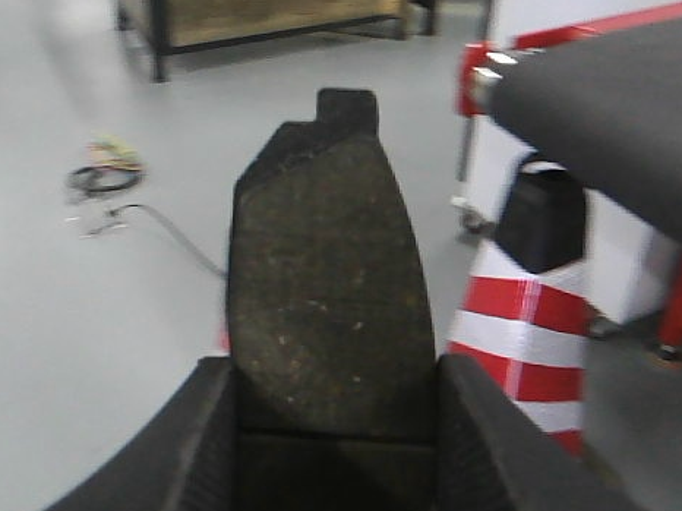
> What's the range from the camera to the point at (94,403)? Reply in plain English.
1.41 metres from the camera.
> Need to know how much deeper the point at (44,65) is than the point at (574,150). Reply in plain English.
Approximately 1.93 metres.
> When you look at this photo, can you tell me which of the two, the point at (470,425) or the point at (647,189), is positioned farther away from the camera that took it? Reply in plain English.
I'd go with the point at (647,189).
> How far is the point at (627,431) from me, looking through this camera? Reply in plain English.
It's 1.39 metres away.
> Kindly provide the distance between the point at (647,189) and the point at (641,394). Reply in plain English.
~0.87 metres
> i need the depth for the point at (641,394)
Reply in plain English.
Maybe 1.46 metres.
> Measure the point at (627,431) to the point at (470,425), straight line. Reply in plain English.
Best guess: 1.42 metres.
